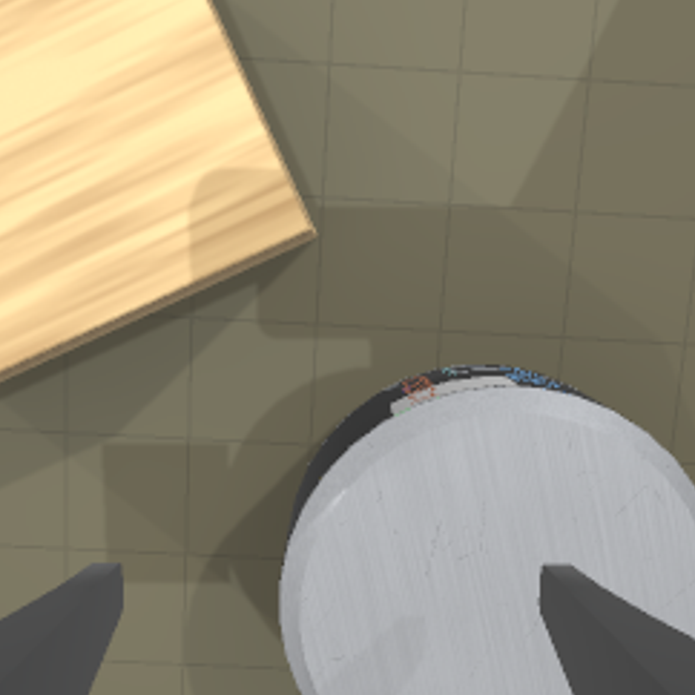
- Which sits in front relative to the camera, pixel x=90, y=87 or the can @ x=458, y=575?
- Pixel x=90, y=87
- From where this photo was taken, how far away is pixel x=664, y=472? Measure in millimeters.
- 133 mm
- How far is pixel x=50, y=515 from me, looking through this camera? Measure in millimeters.
- 168 mm
- Camera-to-pixel x=268, y=392 range? Measure in millimeters.
- 165 mm
- At what distance from the camera does pixel x=354, y=346 appear? Measure in millimeters.
- 164 mm
